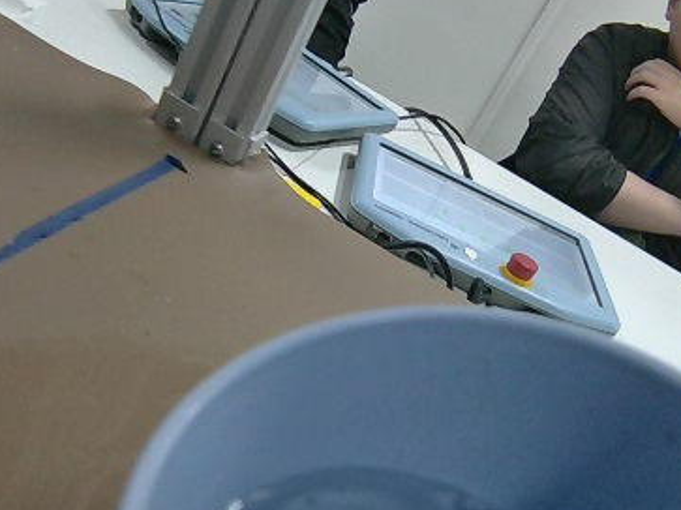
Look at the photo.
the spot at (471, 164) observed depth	116.0 cm
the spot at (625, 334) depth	93.2 cm
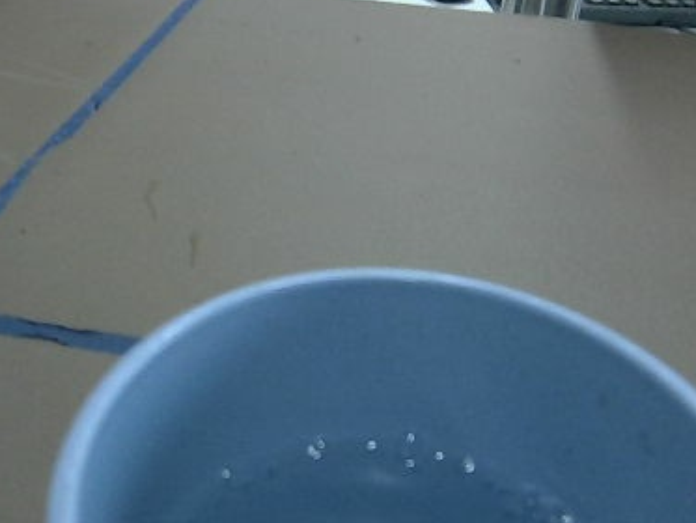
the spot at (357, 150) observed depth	43.1 cm
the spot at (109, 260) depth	33.8 cm
